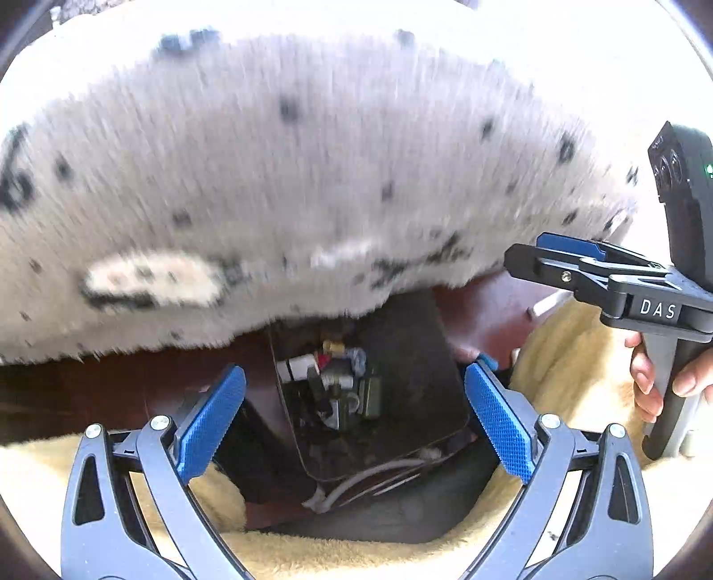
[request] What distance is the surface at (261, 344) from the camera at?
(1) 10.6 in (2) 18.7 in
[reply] (2) 18.7 in
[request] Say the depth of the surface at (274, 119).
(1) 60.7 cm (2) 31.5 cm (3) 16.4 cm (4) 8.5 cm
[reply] (4) 8.5 cm
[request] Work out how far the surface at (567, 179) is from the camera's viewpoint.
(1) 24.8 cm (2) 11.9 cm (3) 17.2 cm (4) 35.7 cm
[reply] (3) 17.2 cm
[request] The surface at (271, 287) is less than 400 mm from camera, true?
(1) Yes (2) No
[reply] (1) Yes
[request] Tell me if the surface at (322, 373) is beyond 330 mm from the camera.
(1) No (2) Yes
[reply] (2) Yes
